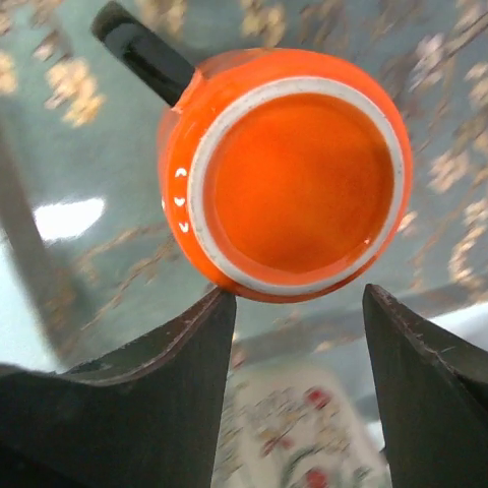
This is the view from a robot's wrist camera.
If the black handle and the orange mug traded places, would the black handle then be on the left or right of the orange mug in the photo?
right
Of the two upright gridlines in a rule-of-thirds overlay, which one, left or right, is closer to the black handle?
left
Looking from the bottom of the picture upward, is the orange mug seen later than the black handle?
no
